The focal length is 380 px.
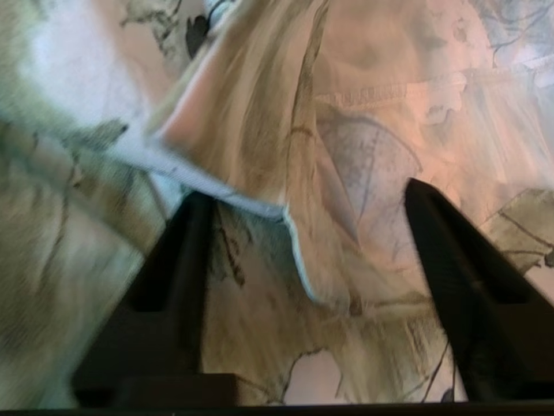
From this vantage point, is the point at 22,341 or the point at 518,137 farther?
the point at 518,137

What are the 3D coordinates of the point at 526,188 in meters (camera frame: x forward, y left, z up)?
(0.193, -0.130, 0.010)

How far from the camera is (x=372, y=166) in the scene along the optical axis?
0.155m

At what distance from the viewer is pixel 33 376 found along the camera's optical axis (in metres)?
0.095

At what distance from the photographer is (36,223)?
0.353ft

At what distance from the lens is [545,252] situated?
0.176 metres

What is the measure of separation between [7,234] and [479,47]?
0.756 ft

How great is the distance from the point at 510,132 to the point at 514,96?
2.2 centimetres

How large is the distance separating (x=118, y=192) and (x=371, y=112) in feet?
0.356

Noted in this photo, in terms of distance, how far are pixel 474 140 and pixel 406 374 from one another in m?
0.120

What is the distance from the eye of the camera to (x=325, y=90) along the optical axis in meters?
0.154

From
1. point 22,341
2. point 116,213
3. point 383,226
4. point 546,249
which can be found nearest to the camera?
point 22,341

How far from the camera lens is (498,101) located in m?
0.201

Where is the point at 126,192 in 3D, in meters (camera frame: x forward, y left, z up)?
(0.120, 0.048, 0.005)

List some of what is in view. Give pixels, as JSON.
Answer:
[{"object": "shirt", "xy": [253, 116]}]

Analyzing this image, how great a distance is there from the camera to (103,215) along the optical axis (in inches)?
4.58

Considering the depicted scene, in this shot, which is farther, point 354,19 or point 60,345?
point 354,19

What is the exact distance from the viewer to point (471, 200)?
6.98 inches
